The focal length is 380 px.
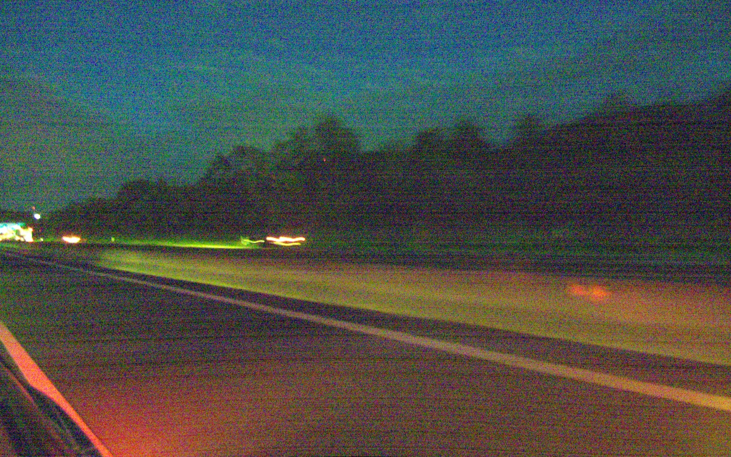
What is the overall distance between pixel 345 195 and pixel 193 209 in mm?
28698

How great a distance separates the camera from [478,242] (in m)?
29.1

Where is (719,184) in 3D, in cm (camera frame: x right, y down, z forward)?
(2249, -263, 2375)

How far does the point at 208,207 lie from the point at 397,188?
122 ft

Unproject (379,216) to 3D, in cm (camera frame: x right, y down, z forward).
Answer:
(192, -99, 3808)

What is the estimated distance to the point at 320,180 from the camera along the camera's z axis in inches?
2012

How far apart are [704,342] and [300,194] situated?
46.6 metres

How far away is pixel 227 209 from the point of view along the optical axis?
57392 mm

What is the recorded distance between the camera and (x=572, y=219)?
26291 mm

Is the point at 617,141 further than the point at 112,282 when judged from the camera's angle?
Yes

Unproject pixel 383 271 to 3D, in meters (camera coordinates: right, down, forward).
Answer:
(0.44, 0.82, 7.23)

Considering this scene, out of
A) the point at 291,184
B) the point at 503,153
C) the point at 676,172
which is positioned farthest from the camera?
the point at 291,184

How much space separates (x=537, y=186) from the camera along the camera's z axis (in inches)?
1283

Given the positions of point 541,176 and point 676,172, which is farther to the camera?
point 541,176

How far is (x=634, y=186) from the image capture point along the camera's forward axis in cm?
2385

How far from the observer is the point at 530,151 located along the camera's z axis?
3722 cm

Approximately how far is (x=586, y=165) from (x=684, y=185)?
10.4 meters

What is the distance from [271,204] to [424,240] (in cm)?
2321

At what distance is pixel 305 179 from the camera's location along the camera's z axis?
5492cm

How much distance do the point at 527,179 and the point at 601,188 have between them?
1031 centimetres

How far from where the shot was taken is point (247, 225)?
52969mm

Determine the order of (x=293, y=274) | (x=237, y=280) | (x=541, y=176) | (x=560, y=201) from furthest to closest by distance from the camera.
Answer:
1. (x=541, y=176)
2. (x=560, y=201)
3. (x=237, y=280)
4. (x=293, y=274)

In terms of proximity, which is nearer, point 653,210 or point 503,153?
point 653,210
